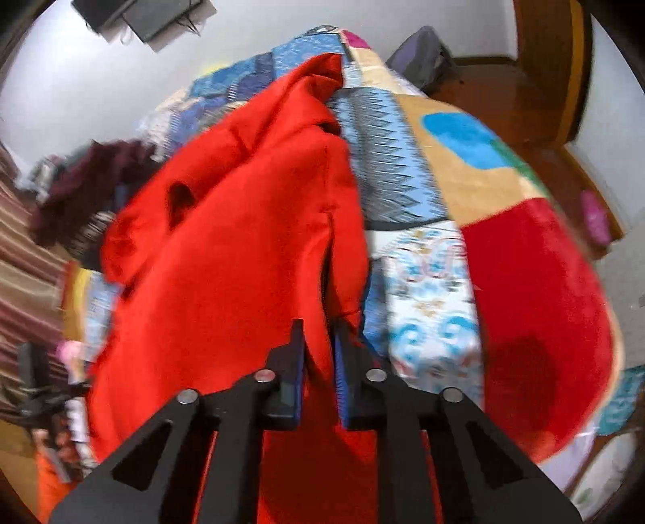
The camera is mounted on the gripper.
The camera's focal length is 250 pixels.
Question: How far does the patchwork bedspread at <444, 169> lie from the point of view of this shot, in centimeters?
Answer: 16.4 cm

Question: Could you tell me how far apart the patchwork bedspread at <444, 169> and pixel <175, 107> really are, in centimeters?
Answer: 73.1 cm

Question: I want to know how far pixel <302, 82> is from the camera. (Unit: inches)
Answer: 7.3 in

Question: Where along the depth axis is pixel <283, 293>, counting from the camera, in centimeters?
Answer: 12.2 cm

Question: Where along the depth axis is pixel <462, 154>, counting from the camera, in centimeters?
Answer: 16.8 cm

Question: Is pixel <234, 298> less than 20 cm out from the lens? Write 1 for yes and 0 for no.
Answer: 1

